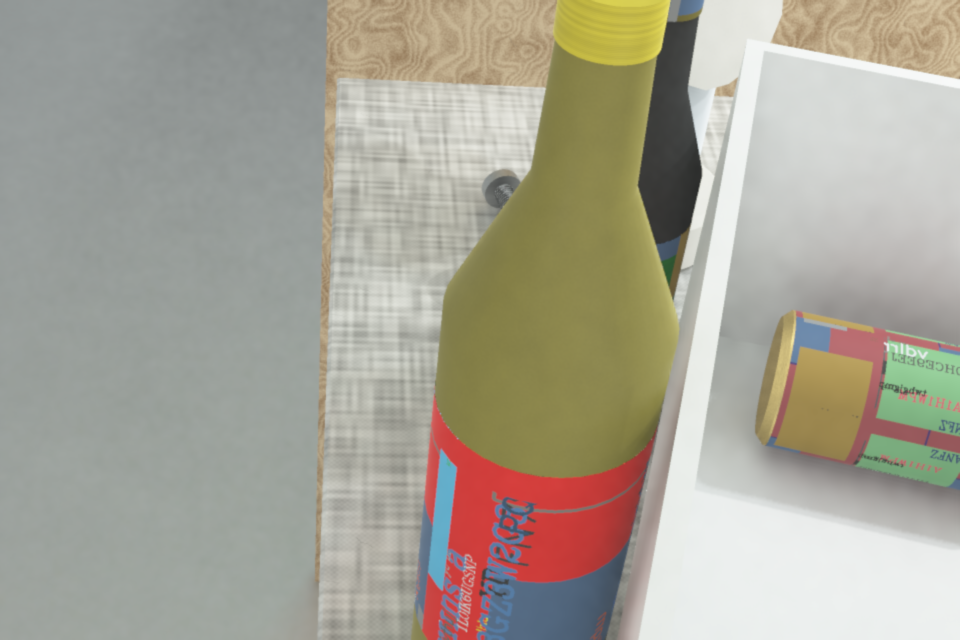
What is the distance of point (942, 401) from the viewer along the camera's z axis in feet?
2.014

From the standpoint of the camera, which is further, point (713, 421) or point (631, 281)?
point (713, 421)

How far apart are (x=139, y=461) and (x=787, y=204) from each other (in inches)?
45.38

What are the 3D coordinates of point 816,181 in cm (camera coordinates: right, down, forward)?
(16.1, -6.6, 65.7)

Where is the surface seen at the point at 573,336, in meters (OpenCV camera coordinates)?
(0.028, 0.005, 0.404)

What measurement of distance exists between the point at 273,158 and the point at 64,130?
337 millimetres

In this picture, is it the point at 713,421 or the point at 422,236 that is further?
the point at 422,236

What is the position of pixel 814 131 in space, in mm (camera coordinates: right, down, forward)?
(156, -88, 641)

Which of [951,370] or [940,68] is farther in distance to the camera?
[940,68]

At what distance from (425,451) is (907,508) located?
22.7cm

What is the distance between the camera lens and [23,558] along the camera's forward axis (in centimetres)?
152.3

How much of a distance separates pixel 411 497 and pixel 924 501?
24.2cm

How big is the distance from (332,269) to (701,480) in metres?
0.235

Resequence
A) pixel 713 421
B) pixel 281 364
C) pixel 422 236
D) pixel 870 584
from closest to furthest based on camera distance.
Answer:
pixel 870 584, pixel 713 421, pixel 422 236, pixel 281 364

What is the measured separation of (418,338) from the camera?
708 millimetres

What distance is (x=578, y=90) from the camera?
14.64 inches

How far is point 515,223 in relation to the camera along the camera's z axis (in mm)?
405

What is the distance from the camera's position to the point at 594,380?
40.9 centimetres

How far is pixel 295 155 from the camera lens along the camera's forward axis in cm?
218.7

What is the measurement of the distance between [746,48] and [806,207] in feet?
0.296

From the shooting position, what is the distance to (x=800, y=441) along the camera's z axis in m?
0.634

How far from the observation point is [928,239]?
2.172ft

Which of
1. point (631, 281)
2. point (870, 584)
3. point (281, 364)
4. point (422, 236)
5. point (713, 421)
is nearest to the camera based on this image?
point (631, 281)
